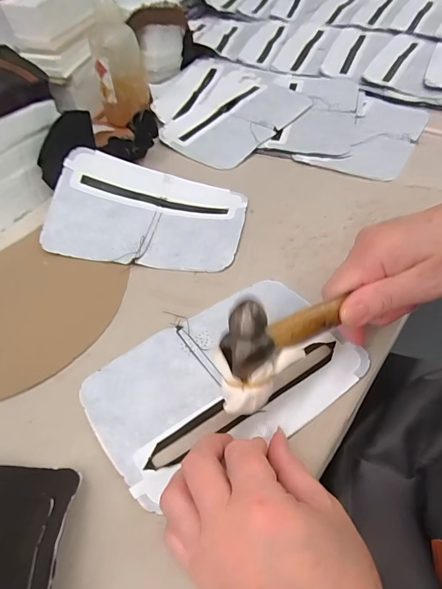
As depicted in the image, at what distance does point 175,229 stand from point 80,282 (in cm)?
11.2

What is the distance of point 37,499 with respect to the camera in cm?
20.6

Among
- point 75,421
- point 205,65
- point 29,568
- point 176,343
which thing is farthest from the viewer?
point 205,65

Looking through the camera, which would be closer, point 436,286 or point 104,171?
point 436,286

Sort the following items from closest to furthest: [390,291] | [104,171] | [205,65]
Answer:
[390,291], [104,171], [205,65]

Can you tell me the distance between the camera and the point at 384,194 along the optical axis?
421mm

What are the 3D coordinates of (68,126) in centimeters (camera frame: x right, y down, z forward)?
(-15.3, -16.2, 42.4)

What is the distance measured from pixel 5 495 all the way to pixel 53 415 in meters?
0.06

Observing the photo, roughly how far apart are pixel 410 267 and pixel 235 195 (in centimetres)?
24.6

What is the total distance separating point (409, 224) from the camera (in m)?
0.23

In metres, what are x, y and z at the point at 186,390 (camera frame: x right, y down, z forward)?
(-0.025, 0.073, 0.263)

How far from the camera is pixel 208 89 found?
60.7 centimetres

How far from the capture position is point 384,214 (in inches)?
15.56

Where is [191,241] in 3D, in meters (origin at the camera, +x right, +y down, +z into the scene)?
(-0.028, -0.048, 0.389)

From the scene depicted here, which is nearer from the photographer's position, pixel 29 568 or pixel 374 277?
pixel 29 568

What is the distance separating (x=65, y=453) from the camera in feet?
0.78

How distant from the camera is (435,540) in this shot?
268mm

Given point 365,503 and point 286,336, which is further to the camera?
point 365,503

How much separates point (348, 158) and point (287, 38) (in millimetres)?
359

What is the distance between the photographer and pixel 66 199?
1.362 ft

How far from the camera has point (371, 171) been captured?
0.46 meters

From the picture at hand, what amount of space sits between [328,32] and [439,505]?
2.510 feet

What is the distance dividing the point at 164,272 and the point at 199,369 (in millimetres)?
120
